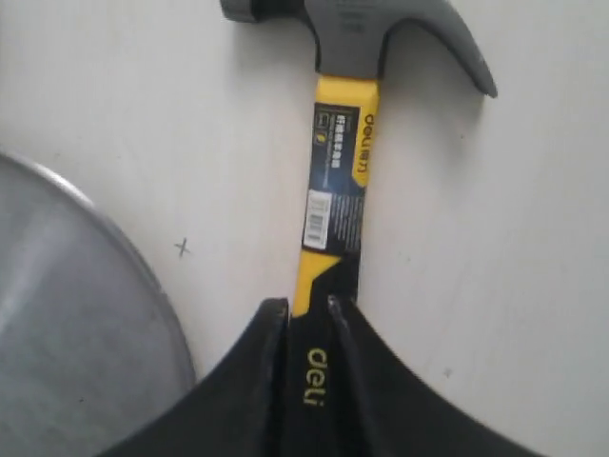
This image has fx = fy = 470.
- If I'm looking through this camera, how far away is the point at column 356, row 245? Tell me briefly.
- That's 184 millimeters.
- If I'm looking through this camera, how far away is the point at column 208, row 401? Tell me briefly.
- That's 72 millimeters.
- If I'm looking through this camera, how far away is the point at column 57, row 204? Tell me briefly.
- That's 211 millimeters.
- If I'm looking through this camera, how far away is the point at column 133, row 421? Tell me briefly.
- That's 245 millimeters.
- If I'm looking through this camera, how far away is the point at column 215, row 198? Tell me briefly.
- That's 210 millimeters.
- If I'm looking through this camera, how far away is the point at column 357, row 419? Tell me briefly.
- That's 71 millimeters.
